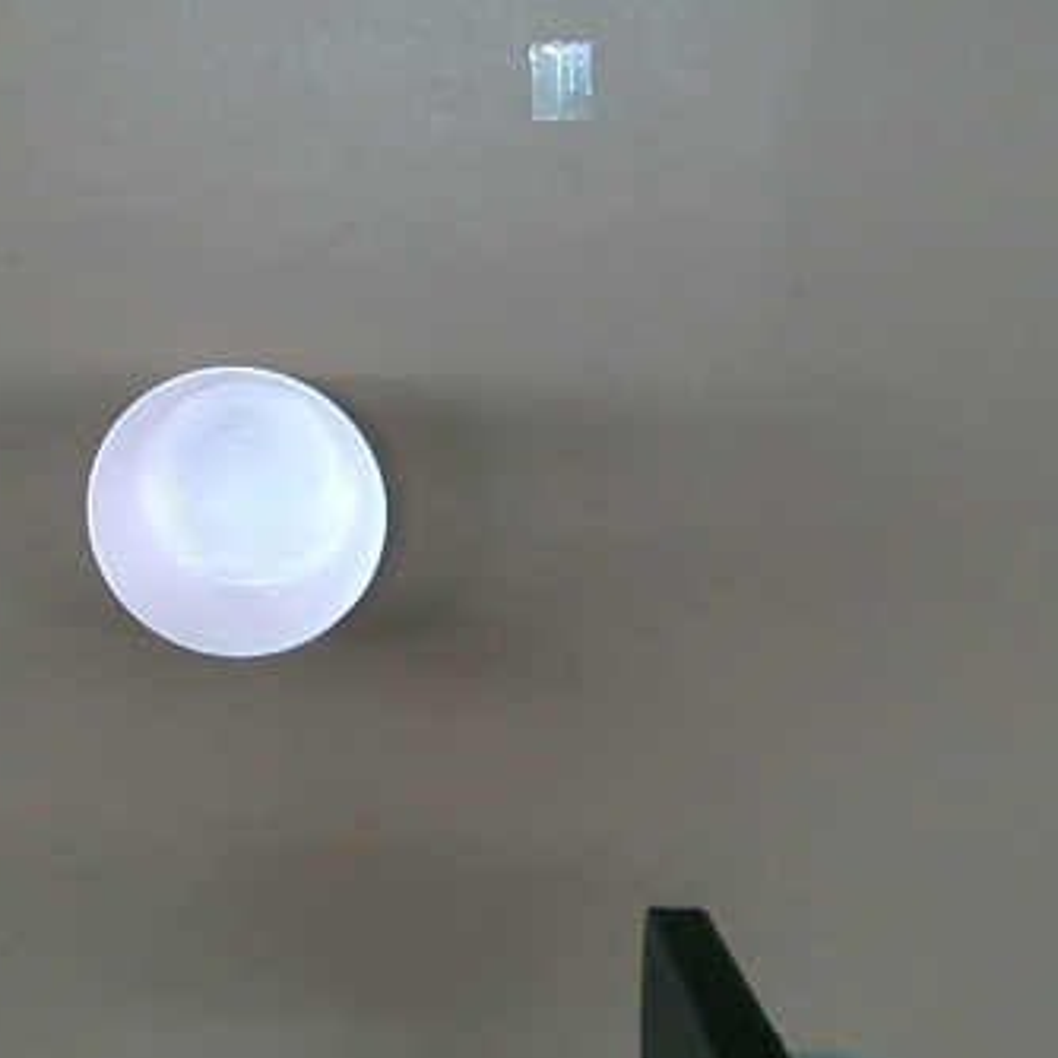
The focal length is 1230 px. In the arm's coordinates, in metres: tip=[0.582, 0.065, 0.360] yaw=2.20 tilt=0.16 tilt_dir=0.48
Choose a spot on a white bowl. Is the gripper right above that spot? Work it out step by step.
White bowl: at (239, 514)
Where the gripper would land: (361, 393)
Error right in the image ≈ -0.054 m
Error up in the image ≈ -0.052 m
Image right, in the arm's axes = (cos(yaw), sin(yaw)) = (cos(2.20), sin(2.20)) = (-0.589, 0.808)
Image up, in the arm's axes = (-sin(yaw), cos(yaw)) = (-0.808, -0.589)
Move = error right · image right + error up · image up = -0.054 · (-0.589, 0.808) + (-0.052) · (-0.808, -0.589) = (0.074, -0.013) m
Goal = tip + move = (0.582, 0.065) + (0.074, -0.013) = (0.656, 0.052) m
Length of the move = √(0.074² + (-0.013)²) = 0.075 m
Lined up (within 0.02 m)? 0.075 ≥ 0.02, so no
